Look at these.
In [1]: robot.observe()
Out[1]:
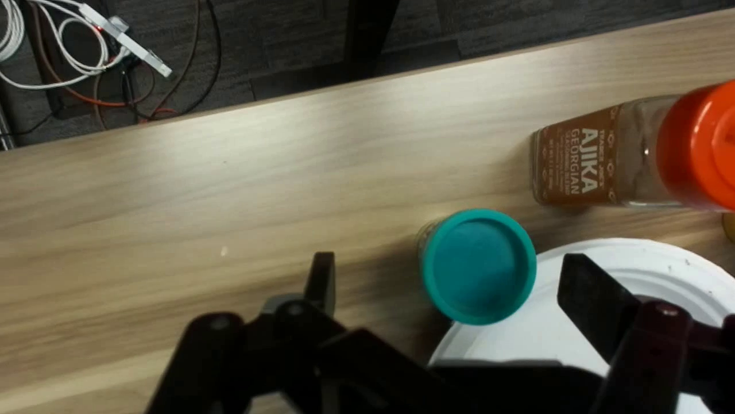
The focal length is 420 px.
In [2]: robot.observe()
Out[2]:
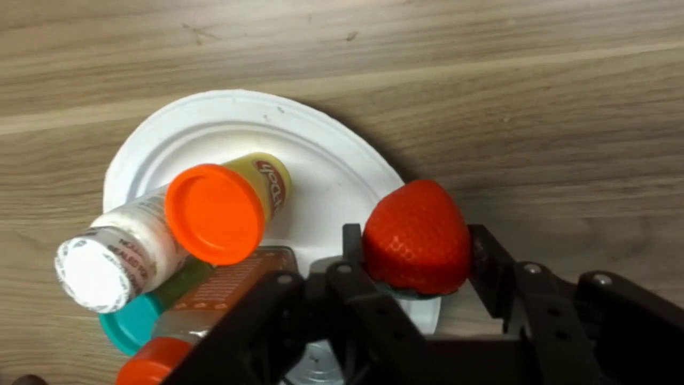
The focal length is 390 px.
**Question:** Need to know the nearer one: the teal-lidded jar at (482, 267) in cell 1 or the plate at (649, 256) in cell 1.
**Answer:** teal-lidded jar

